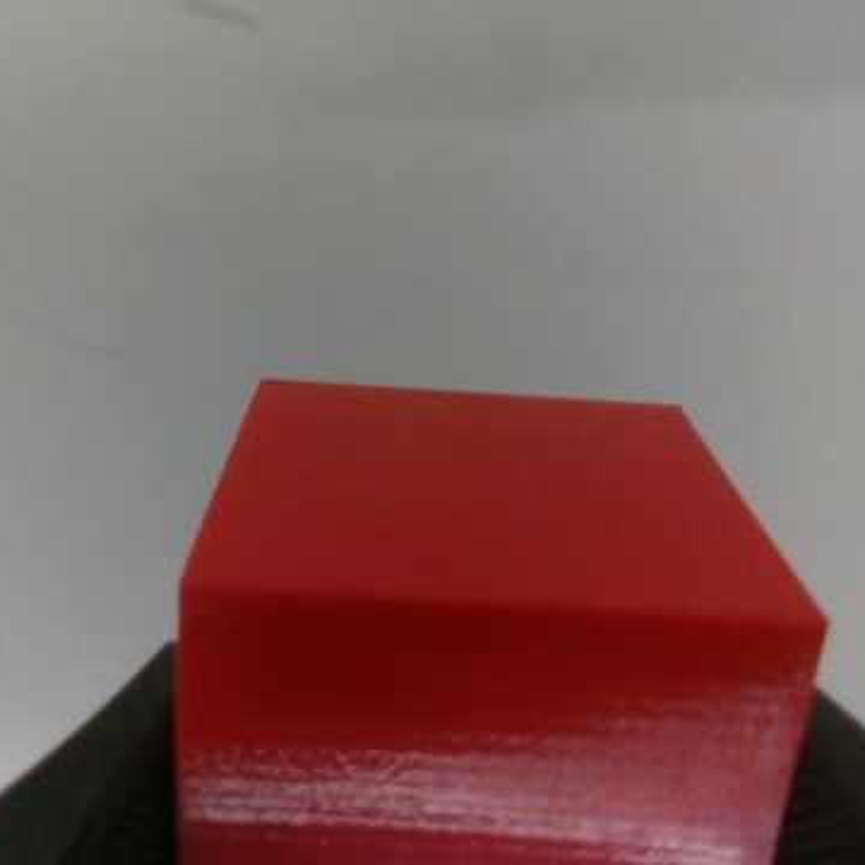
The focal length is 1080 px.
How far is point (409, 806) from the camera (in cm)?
8.8
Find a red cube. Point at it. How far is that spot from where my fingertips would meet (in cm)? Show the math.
Where the fingertips would meet: pixel (445, 731), depth: about 11.9 cm
Red cube: pixel (493, 599), depth: about 8.4 cm
Ahead = object depth - fingertip depth = 8.4 - 11.9 = -3.5 cm
Right of the fingertips: about 0.2 cm
Down from the fingertips: about -2.0 cm
Total distance = sqrt(ahead^2 + right^2 + down^2) = sqrt((-3.5)^2 + 0.2^2 + (-2.0)^2) = 4.0 cm
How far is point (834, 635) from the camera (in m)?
0.231
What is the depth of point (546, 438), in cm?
11.8
